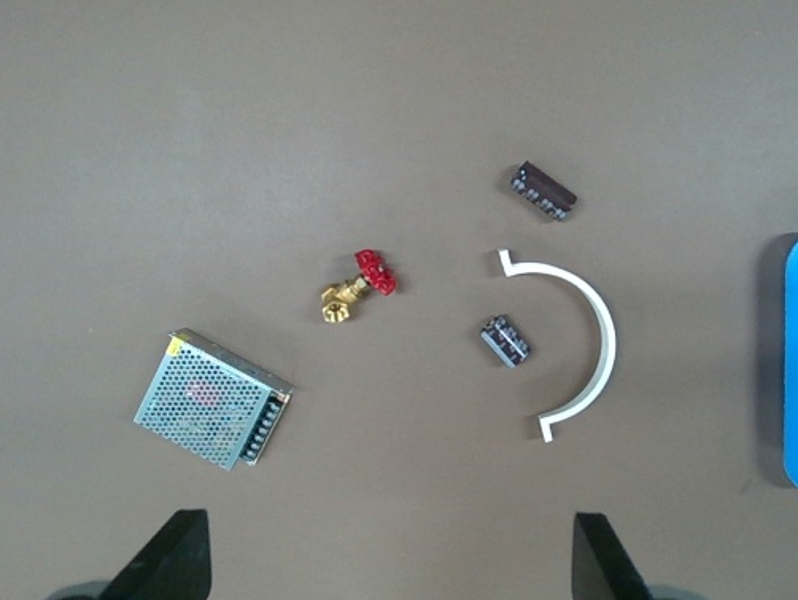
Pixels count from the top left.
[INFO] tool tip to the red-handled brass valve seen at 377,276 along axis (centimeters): 42.2
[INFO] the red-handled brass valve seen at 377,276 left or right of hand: left
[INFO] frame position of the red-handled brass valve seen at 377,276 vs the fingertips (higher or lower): higher
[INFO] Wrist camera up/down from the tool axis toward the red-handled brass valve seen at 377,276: up
